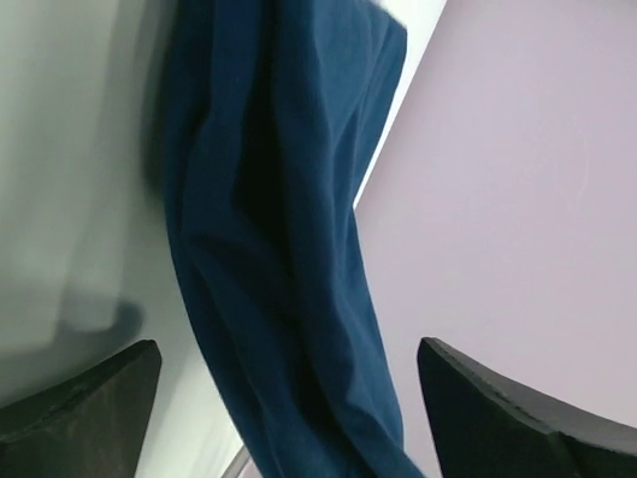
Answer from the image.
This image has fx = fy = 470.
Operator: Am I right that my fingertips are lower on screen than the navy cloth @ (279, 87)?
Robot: yes
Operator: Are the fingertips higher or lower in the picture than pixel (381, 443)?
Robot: higher
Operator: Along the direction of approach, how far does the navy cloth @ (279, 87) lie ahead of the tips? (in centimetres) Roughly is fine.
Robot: 2 centimetres
